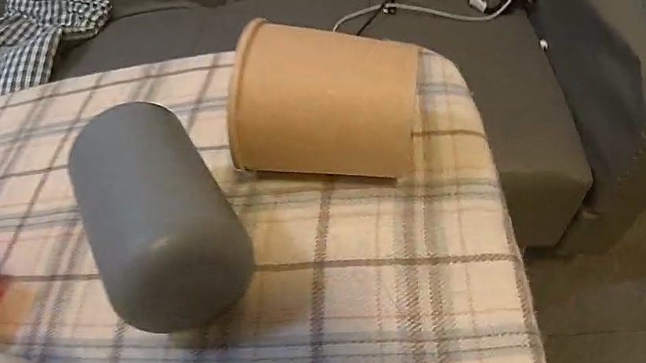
Operator: If the brown paper cup seen at column 317, row 103 stays put and the dark grey cup seen at column 174, row 255 is nudged sideways toward it, is the dark grey cup seen at column 174, row 255 nudged right or left?
Options: right | left
Robot: right
Operator: From the camera's view, which side of the brown paper cup seen at column 317, row 103 should I push, right or left, to slide it away from the dark grey cup seen at column 174, row 255?
Options: left | right
Robot: left
